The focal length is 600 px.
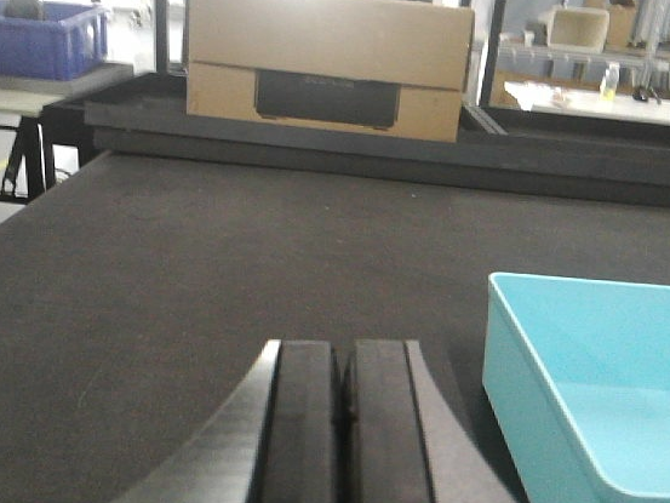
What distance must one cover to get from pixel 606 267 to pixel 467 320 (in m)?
0.271

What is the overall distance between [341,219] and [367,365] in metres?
0.743

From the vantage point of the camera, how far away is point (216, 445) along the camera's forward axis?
0.085 meters

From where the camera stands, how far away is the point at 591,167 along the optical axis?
100.9 cm

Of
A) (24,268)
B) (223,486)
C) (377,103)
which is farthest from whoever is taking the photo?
(377,103)

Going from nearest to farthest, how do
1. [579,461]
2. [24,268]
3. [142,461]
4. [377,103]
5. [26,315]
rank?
[579,461], [142,461], [26,315], [24,268], [377,103]

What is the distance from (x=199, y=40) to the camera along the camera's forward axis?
3.111ft

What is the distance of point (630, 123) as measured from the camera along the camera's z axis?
195.6 cm

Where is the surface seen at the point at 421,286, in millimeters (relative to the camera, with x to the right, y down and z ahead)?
(98, 40, 686)

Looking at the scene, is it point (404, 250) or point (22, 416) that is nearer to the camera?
point (22, 416)

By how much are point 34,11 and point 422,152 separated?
117.5 centimetres

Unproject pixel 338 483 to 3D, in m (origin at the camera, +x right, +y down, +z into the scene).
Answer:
(0.000, 0.031, 0.082)

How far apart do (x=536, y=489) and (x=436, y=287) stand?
1.013 feet

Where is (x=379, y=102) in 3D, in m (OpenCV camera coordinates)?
(0.076, -0.252, 0.996)

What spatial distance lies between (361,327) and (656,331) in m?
0.260

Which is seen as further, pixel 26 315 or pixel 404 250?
pixel 404 250

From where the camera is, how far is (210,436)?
8.8cm

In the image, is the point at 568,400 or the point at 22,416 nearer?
the point at 22,416

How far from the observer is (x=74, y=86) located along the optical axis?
1529mm

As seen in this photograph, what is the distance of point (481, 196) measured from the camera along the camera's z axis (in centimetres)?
100.0

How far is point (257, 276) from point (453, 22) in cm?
56.3

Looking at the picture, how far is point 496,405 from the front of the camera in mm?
493

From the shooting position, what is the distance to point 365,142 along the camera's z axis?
0.992 m
